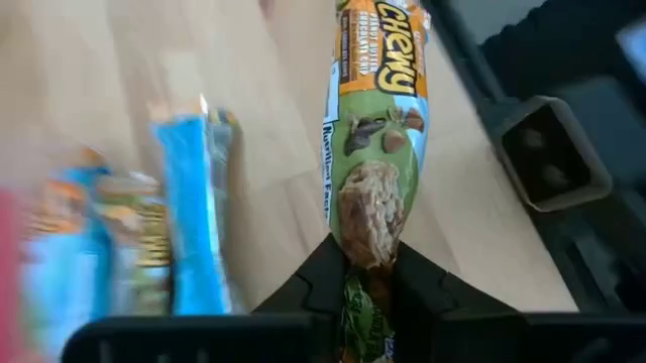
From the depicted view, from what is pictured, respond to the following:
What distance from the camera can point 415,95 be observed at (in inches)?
3.48

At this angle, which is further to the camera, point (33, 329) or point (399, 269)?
point (33, 329)

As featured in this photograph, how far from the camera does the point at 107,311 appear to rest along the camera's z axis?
0.14 m

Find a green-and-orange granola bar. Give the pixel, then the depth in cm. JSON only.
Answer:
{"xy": [375, 151], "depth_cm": 8.3}

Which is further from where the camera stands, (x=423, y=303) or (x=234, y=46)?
(x=234, y=46)

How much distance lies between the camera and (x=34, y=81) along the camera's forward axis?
0.19 m

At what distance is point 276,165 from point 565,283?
0.490ft

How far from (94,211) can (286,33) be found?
0.14 metres

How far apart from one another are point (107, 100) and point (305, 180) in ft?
0.40

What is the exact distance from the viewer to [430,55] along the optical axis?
18.0cm

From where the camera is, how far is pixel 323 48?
18.4cm

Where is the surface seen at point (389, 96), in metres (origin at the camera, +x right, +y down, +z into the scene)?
(0.017, -0.024, 0.087)

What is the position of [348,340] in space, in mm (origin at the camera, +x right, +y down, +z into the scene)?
(6, 39, 81)

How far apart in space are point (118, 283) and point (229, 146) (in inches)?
3.18

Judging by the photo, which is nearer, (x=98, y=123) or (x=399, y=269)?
(x=399, y=269)

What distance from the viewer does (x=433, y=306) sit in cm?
6.1

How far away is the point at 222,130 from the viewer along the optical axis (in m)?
0.17

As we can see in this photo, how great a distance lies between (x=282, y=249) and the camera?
0.523 feet
